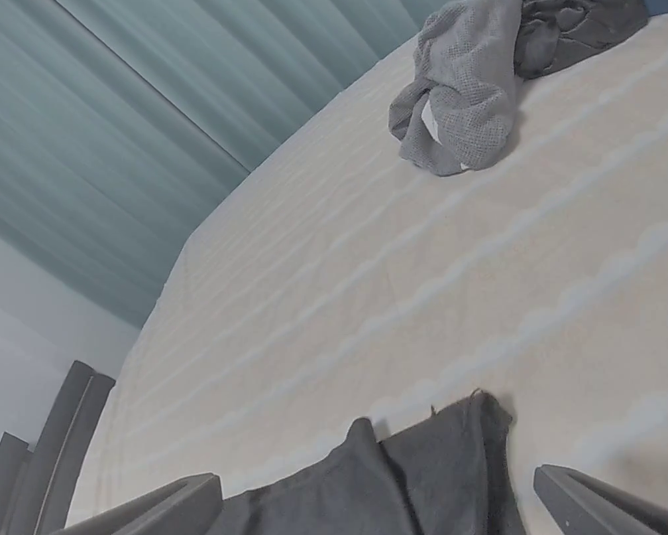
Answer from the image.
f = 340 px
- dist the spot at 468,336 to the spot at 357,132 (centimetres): 55.1
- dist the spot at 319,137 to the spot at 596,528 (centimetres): 92.5
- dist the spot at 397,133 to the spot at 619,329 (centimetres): 38.6
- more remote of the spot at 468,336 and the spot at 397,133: spot at 397,133
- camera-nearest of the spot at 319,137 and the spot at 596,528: spot at 596,528
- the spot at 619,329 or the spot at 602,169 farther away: spot at 602,169
